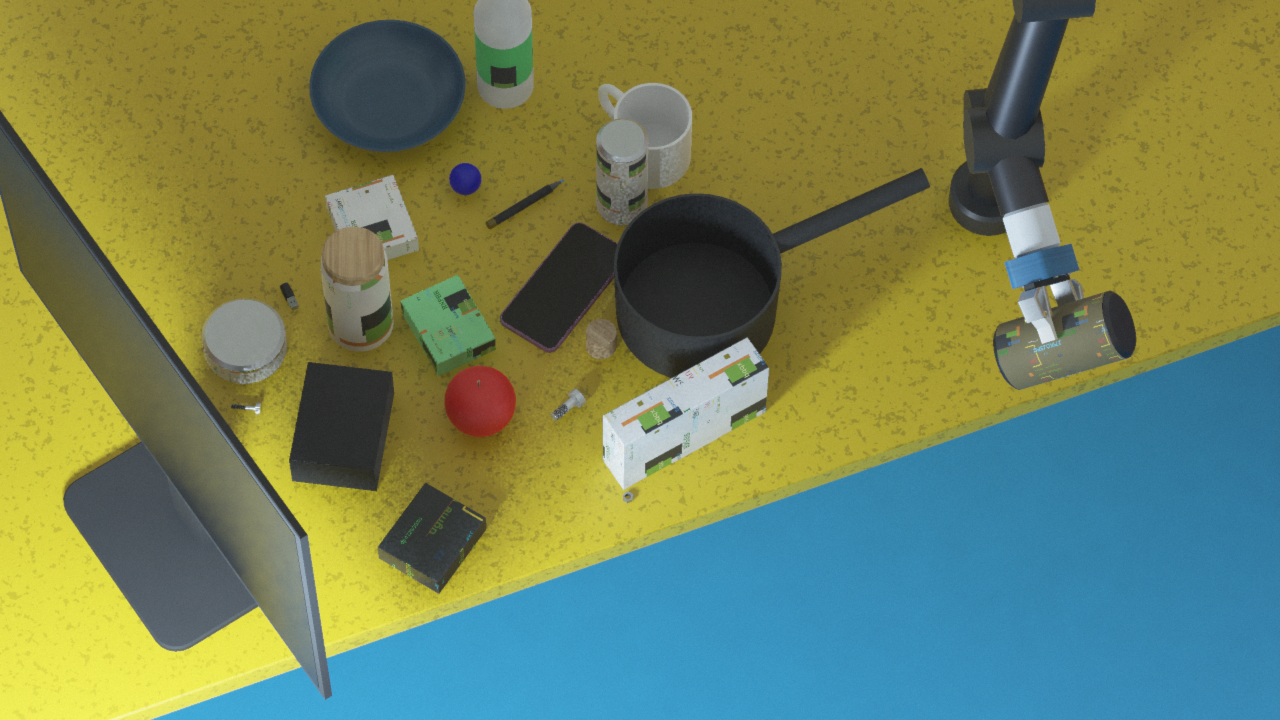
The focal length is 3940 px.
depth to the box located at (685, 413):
3.90 metres
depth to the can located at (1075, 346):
3.69 metres
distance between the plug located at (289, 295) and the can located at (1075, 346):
0.85 metres
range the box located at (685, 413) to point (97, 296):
0.62 metres
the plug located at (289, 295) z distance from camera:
4.06 metres
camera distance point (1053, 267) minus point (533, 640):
-0.88 metres
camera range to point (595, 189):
4.13 metres
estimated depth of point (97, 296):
3.63 metres
